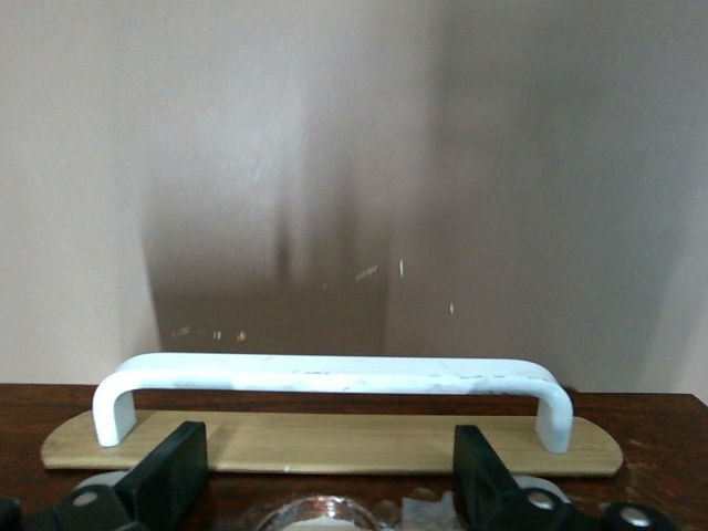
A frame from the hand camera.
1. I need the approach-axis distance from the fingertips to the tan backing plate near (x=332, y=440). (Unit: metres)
around 0.012 meters
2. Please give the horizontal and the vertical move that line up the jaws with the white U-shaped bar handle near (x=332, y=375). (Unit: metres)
0.001 meters right, 0.024 meters up
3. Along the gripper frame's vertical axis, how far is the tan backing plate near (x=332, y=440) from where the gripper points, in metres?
0.009 meters down
